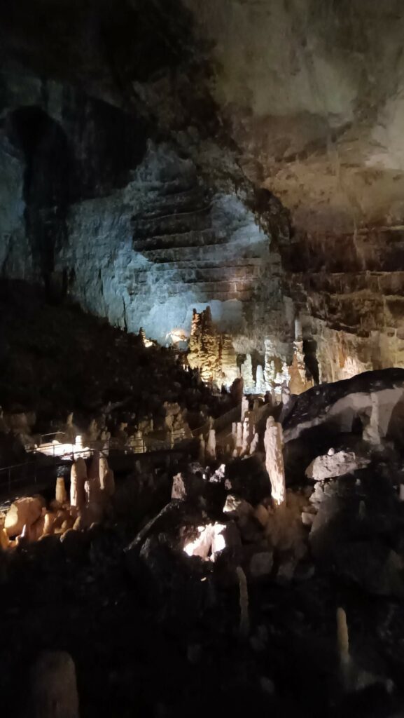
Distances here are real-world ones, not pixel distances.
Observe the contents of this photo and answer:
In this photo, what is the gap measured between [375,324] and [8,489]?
34.4 ft

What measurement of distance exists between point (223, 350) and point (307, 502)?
1268 cm

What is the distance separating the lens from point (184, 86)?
12328 mm

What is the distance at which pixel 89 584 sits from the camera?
6.84 meters

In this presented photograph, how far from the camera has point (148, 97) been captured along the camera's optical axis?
525 inches

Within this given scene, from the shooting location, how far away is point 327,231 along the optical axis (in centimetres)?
1547

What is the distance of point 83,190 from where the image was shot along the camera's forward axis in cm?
2147

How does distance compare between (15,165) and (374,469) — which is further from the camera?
(15,165)

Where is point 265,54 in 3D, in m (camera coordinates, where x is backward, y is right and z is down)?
(-10.57, 1.36, -6.50)

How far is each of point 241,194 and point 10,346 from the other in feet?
30.2

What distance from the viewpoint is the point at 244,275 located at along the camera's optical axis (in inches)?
763

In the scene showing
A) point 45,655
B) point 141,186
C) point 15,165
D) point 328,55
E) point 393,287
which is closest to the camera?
point 45,655

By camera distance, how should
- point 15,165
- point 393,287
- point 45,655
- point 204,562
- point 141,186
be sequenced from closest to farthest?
point 45,655 < point 204,562 < point 393,287 < point 141,186 < point 15,165

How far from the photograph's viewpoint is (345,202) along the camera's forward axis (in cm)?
1447

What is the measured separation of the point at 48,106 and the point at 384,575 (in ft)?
68.8

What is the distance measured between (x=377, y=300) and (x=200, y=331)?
7.63 m

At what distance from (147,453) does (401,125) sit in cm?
937

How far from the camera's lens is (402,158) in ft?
40.3

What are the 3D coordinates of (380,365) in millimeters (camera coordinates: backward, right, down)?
(-13992, 5049, 188)

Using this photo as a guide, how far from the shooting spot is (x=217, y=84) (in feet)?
38.6

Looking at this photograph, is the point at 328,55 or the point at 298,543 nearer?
the point at 298,543

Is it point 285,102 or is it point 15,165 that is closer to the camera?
point 285,102

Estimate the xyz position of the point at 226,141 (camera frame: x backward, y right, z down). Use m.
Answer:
(-13.64, 0.68, -5.99)
